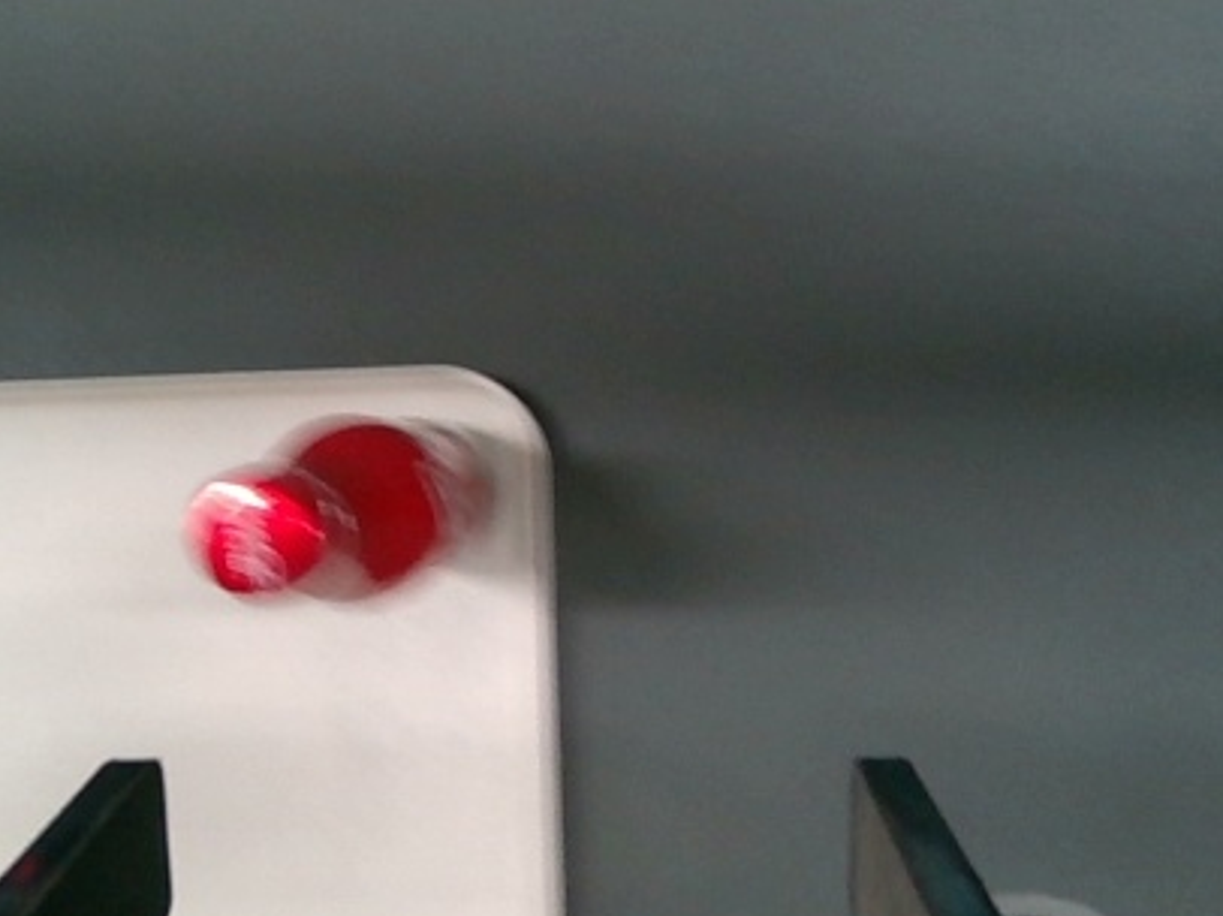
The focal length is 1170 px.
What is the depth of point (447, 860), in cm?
41.9
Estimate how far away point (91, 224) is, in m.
0.442
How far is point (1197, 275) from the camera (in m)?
0.414
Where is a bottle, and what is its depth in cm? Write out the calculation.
Pixel: (362, 501)
Edges: (302, 439), (379, 589)
Apparent size = sqrt((379 - 302)^2 + (589 - 439)^2) = 169 px
Physical size: about 5.0 cm
Depth = focal length * physical size / apparent size = 1170 * 5.0 / 169 = 34.6 cm
